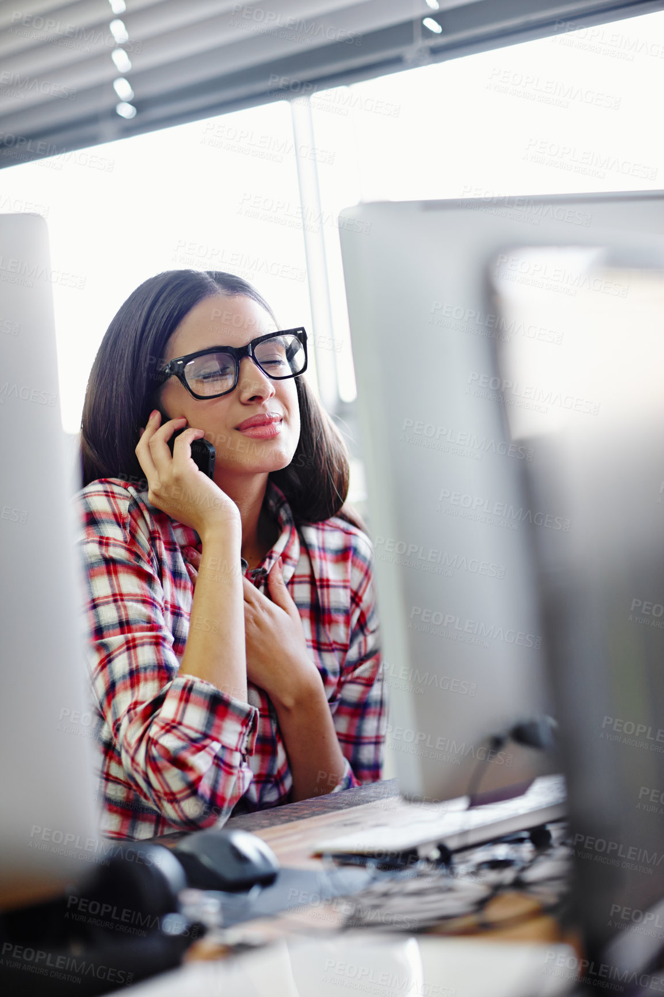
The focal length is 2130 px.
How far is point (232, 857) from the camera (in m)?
1.526
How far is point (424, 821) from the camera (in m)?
1.598
